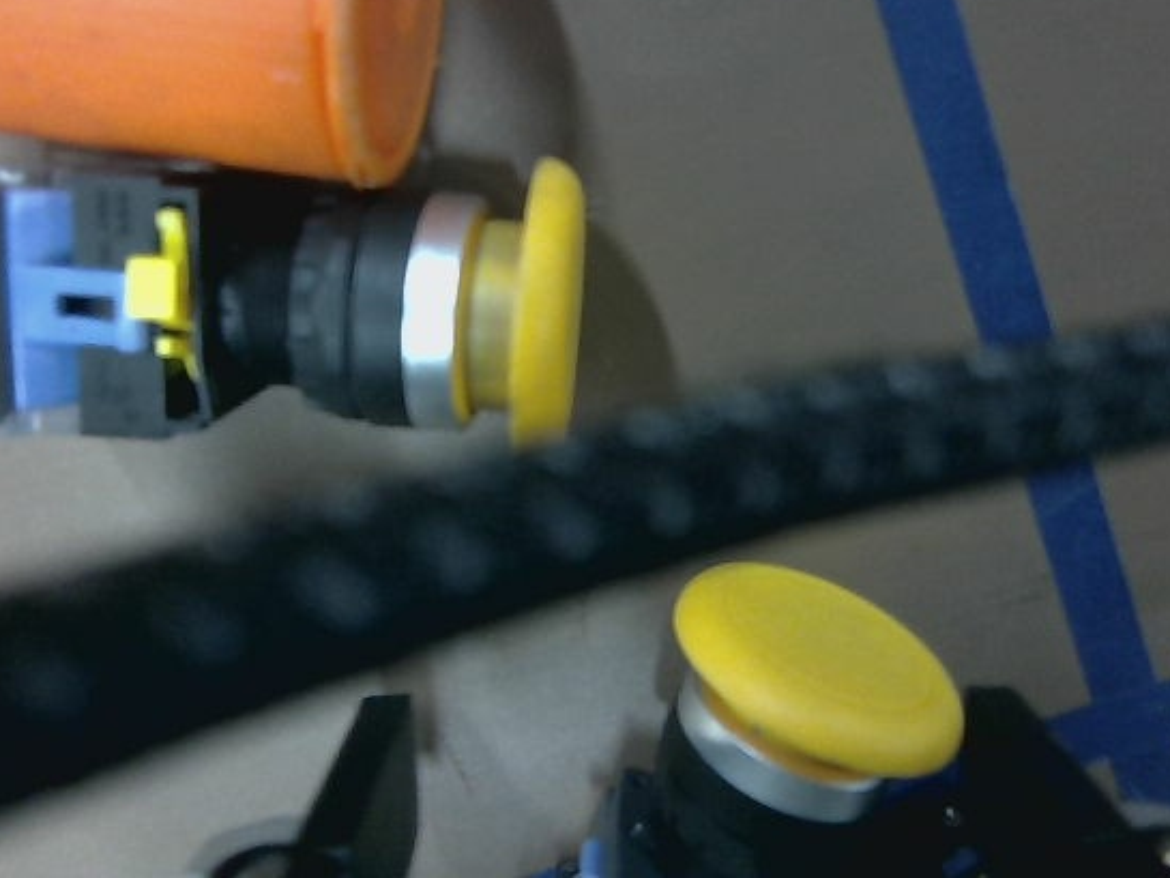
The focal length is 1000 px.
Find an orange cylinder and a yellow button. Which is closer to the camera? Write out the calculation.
Orange cylinder: at (196, 3), depth: about 9.4 cm
Yellow button: at (821, 675), depth: about 12.2 cm
Comparison: 9.4 < 12.2
Closer to the camera: orange cylinder
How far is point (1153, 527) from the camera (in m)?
0.147
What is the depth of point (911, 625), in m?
0.151
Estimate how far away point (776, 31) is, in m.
0.134
